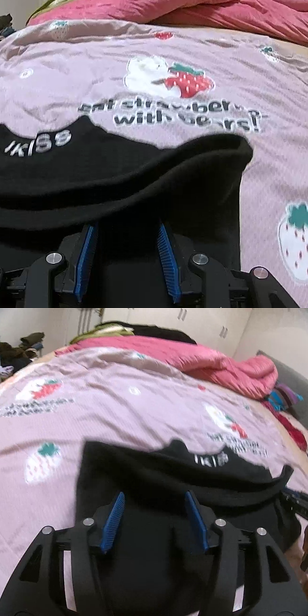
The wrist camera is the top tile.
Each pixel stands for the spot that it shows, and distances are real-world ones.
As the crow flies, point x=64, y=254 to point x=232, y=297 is 7cm.
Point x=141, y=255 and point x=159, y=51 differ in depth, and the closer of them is point x=141, y=255.
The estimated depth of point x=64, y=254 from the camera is 7cm.
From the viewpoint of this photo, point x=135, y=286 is 11cm away.
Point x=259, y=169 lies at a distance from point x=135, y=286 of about 16cm.
